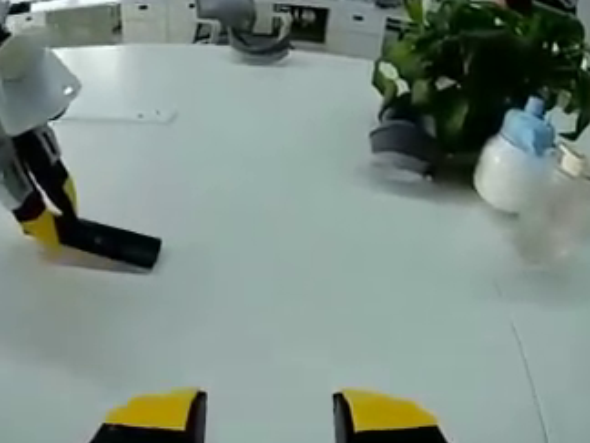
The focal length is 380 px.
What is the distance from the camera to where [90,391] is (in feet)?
0.793

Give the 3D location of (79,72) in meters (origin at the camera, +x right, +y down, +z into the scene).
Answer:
(-0.557, -0.392, 0.833)

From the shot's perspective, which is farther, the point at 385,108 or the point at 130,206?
the point at 385,108

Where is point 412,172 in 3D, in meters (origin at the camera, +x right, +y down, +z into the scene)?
(0.167, -0.069, 0.524)

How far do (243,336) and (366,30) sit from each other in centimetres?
263.4

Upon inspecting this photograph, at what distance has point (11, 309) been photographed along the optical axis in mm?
282

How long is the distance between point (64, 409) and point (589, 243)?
2.209 feet

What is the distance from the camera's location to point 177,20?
95.82 inches

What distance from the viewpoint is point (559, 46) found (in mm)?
426

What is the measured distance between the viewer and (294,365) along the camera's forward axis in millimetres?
288

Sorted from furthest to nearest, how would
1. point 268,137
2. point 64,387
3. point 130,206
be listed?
1. point 268,137
2. point 130,206
3. point 64,387

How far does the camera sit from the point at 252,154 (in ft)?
1.782

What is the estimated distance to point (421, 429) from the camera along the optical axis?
0.090 m

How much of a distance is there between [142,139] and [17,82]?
34.6 centimetres

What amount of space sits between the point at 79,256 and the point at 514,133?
0.531m

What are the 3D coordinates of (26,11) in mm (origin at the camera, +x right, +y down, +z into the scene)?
(-2392, -1911, 2452)

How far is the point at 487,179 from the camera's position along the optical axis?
1.568ft

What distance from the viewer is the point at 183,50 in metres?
1.005

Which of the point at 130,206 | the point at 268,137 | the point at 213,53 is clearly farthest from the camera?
the point at 213,53

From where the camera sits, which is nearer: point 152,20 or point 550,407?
point 550,407

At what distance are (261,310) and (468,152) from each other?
0.370m

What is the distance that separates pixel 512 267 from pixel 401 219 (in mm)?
151

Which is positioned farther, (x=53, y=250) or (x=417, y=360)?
(x=53, y=250)
